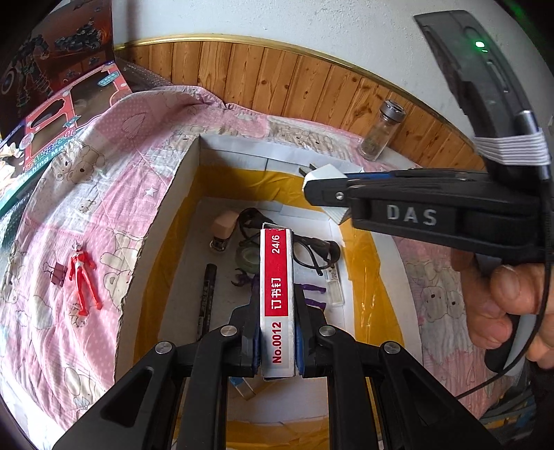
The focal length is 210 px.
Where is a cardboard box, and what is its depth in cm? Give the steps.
Position in the image: (276, 241)
Edge pixels: (260, 301), (293, 300)
Apparent size = sqrt((293 - 260)^2 + (301 - 300)^2) = 33 px
Real size: about 1.4 cm
Distance = focal length * real size / apparent size = 210 * 1.4 / 33 = 8.9 cm
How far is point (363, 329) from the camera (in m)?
0.221
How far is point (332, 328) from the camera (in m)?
0.080
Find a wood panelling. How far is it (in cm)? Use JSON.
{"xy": [266, 80], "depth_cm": 48.0}
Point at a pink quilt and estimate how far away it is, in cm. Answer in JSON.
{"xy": [99, 196], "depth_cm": 27.7}
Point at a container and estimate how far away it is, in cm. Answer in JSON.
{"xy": [391, 113], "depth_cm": 41.3}
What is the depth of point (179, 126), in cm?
44.0
